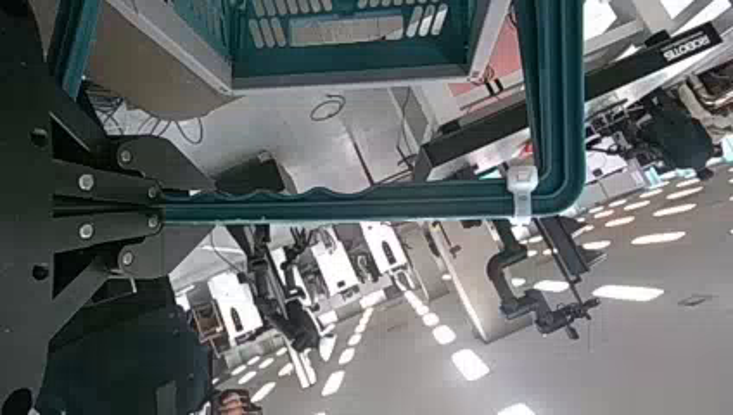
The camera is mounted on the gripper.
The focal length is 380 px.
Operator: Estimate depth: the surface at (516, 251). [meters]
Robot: Around 1.711 meters
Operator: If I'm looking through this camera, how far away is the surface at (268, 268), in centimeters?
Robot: Around 251.0 centimeters
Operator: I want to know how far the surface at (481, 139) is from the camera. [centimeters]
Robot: Around 140.9 centimeters
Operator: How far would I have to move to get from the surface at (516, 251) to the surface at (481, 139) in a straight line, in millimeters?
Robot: Around 600 millimeters
